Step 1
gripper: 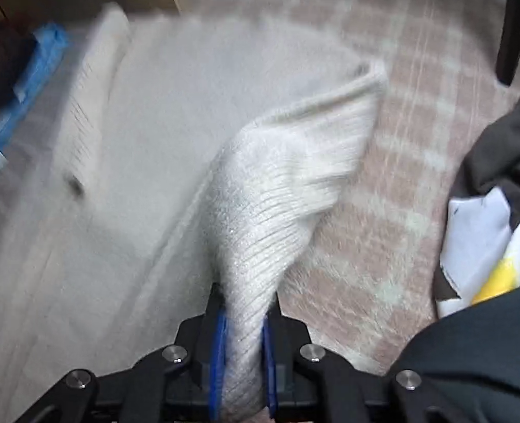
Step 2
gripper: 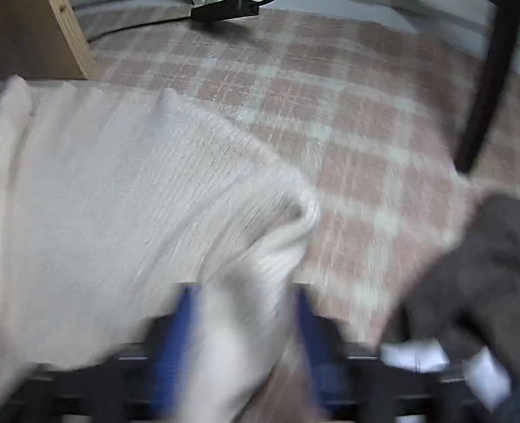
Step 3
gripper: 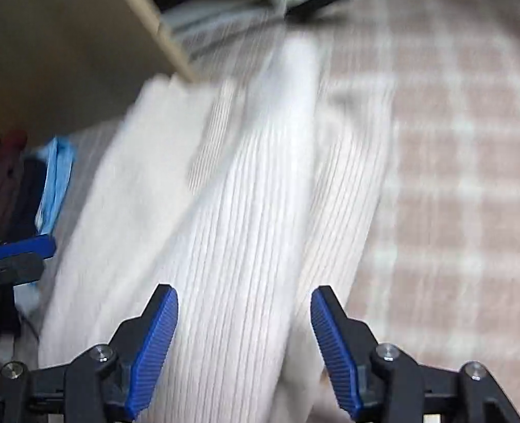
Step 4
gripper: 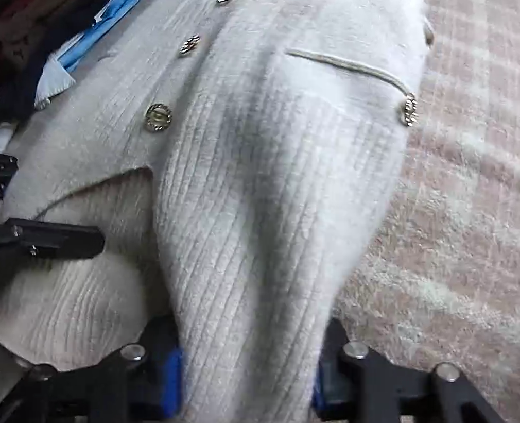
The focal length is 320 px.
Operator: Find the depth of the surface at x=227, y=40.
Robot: approx. 3.9 inches
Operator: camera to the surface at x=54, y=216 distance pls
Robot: approx. 5.4 inches
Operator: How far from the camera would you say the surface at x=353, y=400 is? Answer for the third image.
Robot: approx. 2.6 inches
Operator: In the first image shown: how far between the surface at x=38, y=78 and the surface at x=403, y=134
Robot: approx. 16.5 inches
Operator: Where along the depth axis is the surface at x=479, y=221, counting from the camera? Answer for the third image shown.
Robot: approx. 4.9 inches
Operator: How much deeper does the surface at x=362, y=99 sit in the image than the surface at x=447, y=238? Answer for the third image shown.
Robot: approx. 2.1 inches
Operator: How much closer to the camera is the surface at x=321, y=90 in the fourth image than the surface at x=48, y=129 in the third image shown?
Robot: 13.6 inches
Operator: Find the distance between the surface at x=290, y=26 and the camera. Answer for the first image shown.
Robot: approx. 7.9 inches
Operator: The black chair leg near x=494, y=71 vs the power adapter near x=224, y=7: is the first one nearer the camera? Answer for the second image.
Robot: yes
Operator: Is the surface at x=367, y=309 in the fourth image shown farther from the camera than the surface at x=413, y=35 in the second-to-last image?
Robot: no
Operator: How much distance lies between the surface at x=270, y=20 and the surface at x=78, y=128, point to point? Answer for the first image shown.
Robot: approx. 7.1 inches
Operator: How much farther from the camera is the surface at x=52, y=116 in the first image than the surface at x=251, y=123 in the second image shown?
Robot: 3.5 inches
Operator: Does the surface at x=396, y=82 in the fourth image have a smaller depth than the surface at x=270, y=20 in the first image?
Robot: yes
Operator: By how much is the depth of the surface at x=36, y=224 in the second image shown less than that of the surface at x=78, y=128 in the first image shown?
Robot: 2.2 inches
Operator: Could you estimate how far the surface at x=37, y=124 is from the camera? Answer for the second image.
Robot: approx. 8.6 inches
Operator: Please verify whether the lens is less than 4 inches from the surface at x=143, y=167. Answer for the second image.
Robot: no
